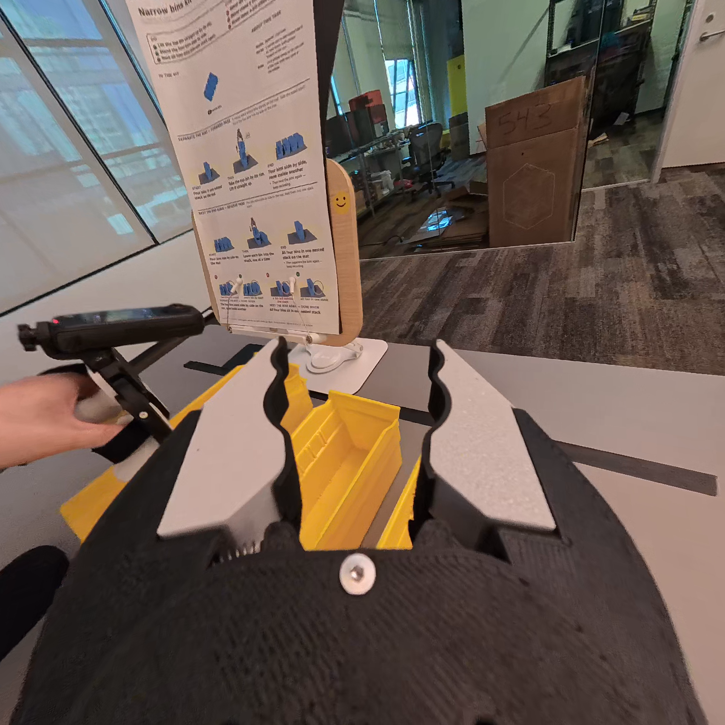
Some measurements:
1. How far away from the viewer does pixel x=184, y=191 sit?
118.2 in from the camera.
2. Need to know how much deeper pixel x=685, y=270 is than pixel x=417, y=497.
54.1 in.
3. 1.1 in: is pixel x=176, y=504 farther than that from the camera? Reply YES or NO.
YES
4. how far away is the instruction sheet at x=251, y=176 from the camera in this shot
Its depth is about 16.6 in.
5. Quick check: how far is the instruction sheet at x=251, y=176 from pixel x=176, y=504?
roughly 18.6 in
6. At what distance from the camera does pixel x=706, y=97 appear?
Pixel x=706, y=97 sits about 95.7 in away.
